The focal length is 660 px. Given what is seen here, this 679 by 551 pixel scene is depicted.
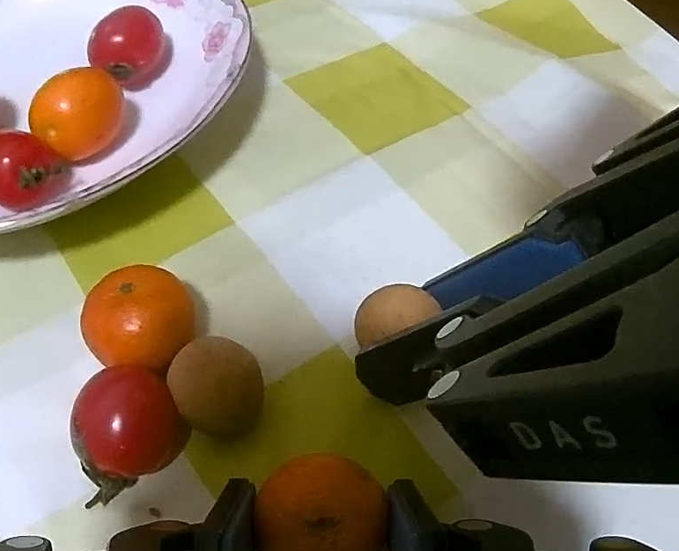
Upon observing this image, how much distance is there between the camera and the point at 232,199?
0.760 feet

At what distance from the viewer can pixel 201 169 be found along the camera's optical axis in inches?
9.43

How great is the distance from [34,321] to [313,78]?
154 mm

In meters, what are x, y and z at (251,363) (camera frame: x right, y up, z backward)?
(-0.024, -0.024, -0.178)

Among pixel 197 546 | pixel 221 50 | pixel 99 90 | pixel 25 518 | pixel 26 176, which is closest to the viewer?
pixel 197 546

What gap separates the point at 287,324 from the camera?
202mm

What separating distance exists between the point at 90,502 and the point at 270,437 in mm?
54

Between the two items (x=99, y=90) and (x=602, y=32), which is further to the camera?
(x=602, y=32)

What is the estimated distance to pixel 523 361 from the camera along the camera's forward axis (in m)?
0.101

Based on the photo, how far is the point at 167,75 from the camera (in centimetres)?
25.8

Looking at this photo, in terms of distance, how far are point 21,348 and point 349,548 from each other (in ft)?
0.399

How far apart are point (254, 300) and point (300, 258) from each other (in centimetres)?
2.2

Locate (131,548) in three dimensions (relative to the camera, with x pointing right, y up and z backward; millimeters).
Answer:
(-33, -43, -94)

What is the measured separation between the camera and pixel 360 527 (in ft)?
0.444

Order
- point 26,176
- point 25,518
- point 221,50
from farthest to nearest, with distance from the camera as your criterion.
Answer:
1. point 221,50
2. point 26,176
3. point 25,518

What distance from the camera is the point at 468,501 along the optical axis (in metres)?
0.172

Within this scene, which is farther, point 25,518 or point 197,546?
point 25,518

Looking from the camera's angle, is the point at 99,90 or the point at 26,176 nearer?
the point at 26,176

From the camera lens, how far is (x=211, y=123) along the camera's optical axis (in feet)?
0.836

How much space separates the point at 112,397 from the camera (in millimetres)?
159

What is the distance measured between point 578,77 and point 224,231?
0.174 metres

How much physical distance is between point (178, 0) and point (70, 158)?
0.100 metres

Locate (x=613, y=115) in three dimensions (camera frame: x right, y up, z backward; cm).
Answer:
(11.9, 7.2, -26.6)
